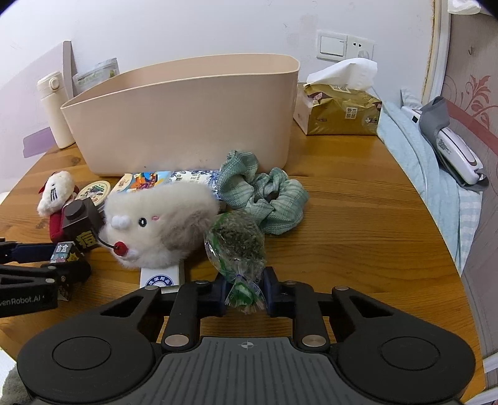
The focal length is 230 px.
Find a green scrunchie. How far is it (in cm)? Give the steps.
Position in the image: (274, 200)
Edge pixels: (222, 165), (300, 220)
Size in pixels = √((300 - 222)² + (220 - 165)²) = 95 px
Physical size ≈ 7.9 cm
Depth = focal length · physical size / size in pixels = 230 · 7.9 / 95 = 19.1 cm
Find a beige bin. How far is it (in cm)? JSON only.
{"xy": [180, 114], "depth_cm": 19.3}
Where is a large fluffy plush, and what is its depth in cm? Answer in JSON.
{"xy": [161, 222], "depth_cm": 14.8}
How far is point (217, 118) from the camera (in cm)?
19.6
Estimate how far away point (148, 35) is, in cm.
47.8
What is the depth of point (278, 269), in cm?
17.8
